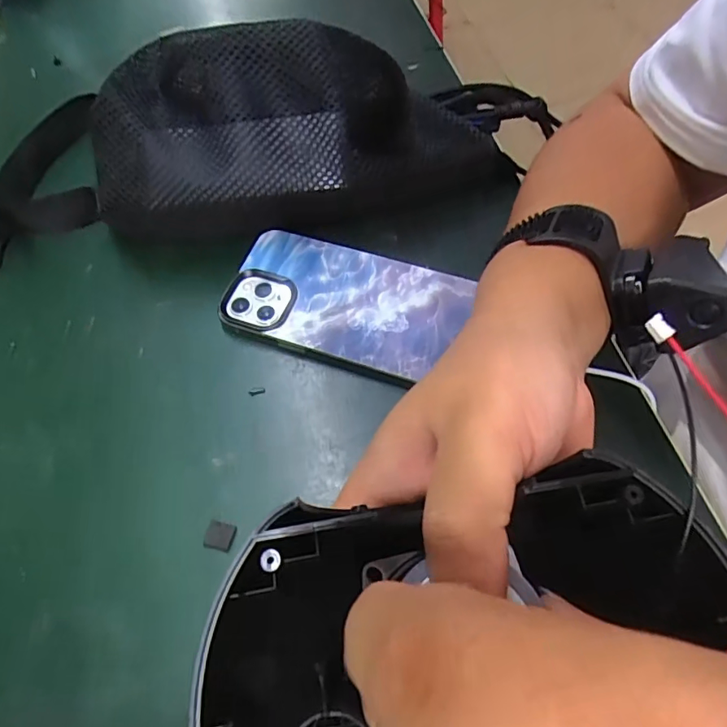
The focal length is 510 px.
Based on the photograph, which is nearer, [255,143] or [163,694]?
[163,694]

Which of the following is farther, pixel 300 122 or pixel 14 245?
pixel 14 245

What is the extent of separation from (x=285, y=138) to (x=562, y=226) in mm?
164

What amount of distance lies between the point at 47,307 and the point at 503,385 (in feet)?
1.005

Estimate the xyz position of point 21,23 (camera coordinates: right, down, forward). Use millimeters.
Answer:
(-328, -327, 489)

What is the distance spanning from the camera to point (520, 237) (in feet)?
0.779

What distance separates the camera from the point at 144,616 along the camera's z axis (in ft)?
0.798

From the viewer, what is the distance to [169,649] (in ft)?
0.773

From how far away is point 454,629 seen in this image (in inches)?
2.85

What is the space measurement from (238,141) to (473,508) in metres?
0.246

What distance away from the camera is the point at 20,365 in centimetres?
31.1

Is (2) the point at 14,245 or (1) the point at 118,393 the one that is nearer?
(1) the point at 118,393

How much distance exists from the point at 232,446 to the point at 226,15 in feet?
1.876

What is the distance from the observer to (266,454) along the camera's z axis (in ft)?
0.922

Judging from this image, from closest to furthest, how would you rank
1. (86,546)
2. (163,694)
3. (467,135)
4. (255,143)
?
(163,694) < (86,546) < (255,143) < (467,135)

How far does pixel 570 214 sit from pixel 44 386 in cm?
30.6

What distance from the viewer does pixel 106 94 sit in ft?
0.967

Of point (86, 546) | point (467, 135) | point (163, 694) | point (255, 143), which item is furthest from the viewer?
point (467, 135)

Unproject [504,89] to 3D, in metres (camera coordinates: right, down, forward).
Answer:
(0.109, -0.212, 0.393)

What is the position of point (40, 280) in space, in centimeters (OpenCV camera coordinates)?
(-21.3, -5.4, 33.6)

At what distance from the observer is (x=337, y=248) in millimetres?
333

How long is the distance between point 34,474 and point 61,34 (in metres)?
0.466

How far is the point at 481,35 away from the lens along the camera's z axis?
319 millimetres
